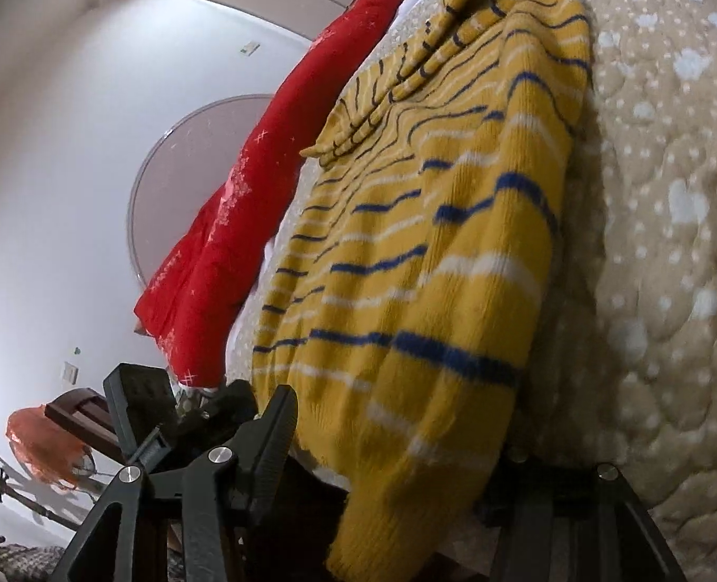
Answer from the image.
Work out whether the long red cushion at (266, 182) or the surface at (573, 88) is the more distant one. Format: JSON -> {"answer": "long red cushion at (266, 182)"}
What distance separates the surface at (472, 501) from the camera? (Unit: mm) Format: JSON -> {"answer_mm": 69}
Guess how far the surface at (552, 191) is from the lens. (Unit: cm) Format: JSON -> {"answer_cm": 7.7}
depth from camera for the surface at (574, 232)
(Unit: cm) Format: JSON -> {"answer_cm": 8.9}
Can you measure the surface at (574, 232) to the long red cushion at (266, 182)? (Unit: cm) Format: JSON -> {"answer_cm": 63.8}
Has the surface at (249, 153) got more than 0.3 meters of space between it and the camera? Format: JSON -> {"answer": true}
